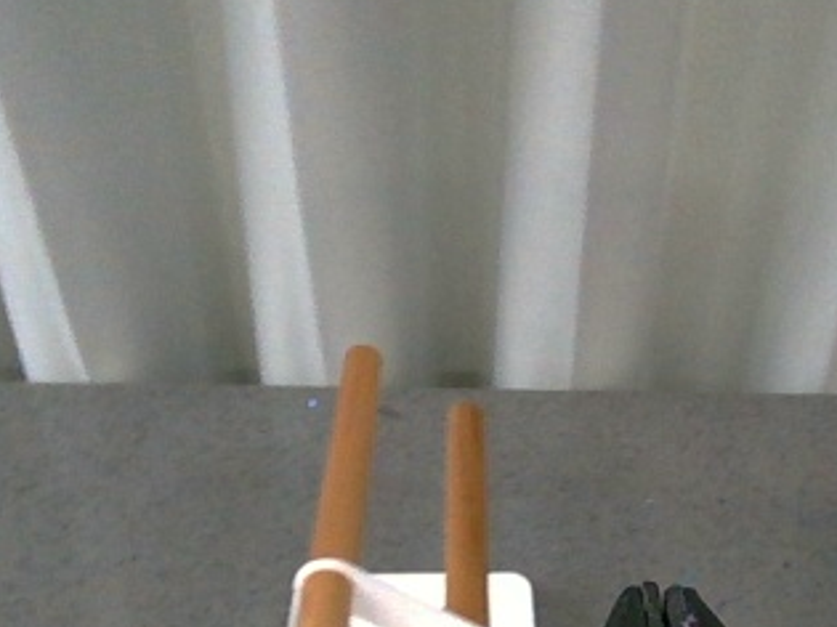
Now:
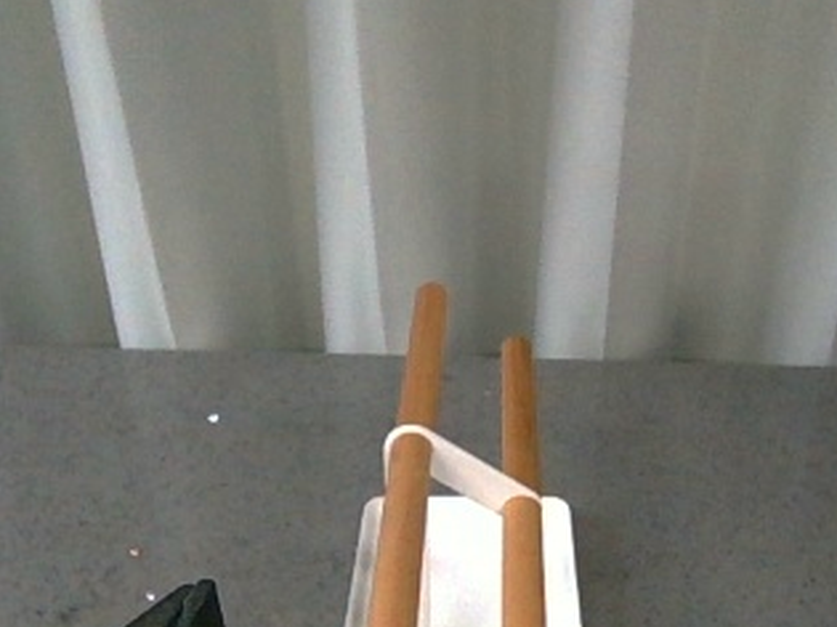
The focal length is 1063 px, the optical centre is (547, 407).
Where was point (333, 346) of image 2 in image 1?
[267, 375]
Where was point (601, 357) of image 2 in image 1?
[569, 386]
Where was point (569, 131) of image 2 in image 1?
[530, 139]
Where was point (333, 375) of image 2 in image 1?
[266, 414]
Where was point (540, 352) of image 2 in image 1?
[501, 383]
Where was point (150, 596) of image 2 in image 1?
out of view
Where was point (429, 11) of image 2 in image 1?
[364, 2]
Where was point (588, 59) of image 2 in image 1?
[551, 58]
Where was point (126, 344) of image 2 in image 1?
[31, 375]
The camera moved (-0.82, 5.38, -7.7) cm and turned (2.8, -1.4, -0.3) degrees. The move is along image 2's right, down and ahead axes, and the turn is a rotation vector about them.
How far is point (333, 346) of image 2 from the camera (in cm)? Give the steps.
In image 1: (267, 375)
Lens distortion: small
Without the rotation = (267, 375) rotated by (-2.8, 1.4, 0.3) degrees = (295, 426)
Shift in y = 426 − 346 = 80 px
Pixels from centre = 426 − 407 = 19 px
Depth = (focal length × move down − pixels from centre × move ahead) / shift = (1063 × 5.38 − 19 × (-7.7)) / 80 = (5718.94 − (-146.3)) / 80 = 5865.24 / 80 = 73.3 cm
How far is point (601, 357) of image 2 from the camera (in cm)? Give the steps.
In image 1: (569, 386)
Lens distortion: small
Without the rotation = (569, 386) rotated by (-2.8, 1.4, 0.3) degrees = (595, 438)
Shift in y = 438 − 357 = 81 px
Pixels from centre = 438 − 407 = 31 px
Depth = (focal length × move down − pixels from centre × move ahead) / shift = (1063 × 5.38 − 31 × (-7.7)) / 81 = (5718.94 − (-238.7)) / 81 = 5957.64 / 81 = 73.6 cm
